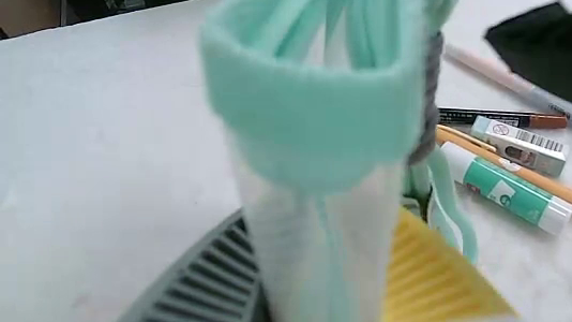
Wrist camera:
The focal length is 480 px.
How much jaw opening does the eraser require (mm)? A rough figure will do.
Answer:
20 mm
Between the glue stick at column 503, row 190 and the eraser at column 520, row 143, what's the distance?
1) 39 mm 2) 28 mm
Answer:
1) 39 mm
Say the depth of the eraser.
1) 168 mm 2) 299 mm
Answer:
2) 299 mm
